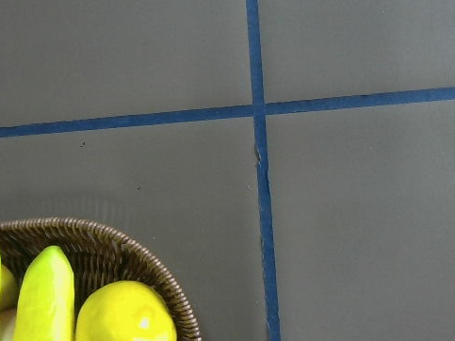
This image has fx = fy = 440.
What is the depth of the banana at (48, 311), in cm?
29.9
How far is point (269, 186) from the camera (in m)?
0.366
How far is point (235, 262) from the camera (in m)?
0.365
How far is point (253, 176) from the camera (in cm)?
36.7
